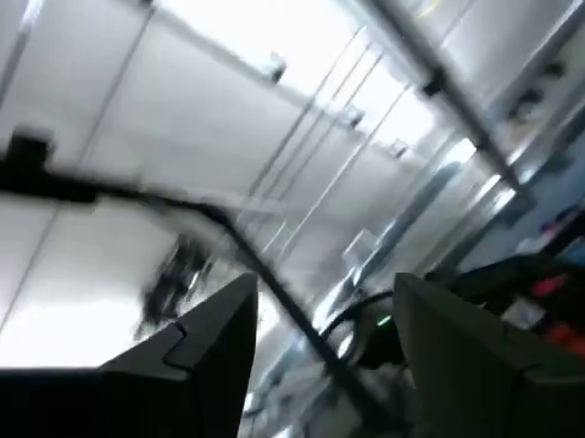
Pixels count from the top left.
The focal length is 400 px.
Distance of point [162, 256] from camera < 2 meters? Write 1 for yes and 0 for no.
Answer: 0
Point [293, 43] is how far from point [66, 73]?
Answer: 1.44 meters
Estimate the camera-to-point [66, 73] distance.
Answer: 2.11 meters
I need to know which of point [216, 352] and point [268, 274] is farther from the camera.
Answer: Point [268, 274]
